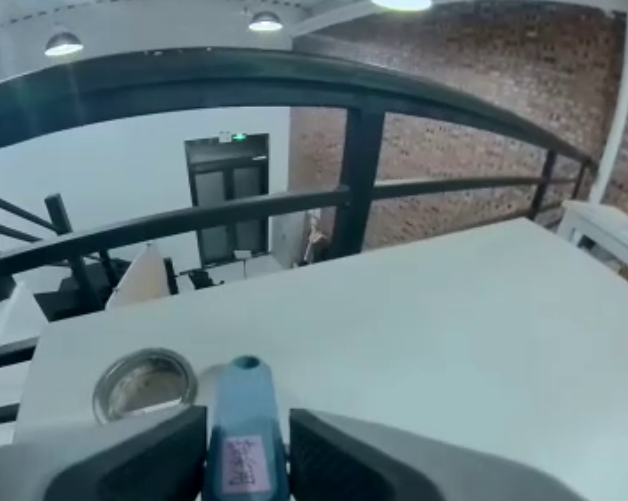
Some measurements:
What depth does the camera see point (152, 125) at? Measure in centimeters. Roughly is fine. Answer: 372 centimeters.
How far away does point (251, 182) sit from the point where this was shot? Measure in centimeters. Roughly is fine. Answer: 524 centimeters.
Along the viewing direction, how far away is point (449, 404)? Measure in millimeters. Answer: 160 millimeters.
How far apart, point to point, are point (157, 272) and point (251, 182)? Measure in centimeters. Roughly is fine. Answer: 256 centimeters.
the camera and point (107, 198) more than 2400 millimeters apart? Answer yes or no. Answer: Yes.
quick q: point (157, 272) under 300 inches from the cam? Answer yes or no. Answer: Yes.
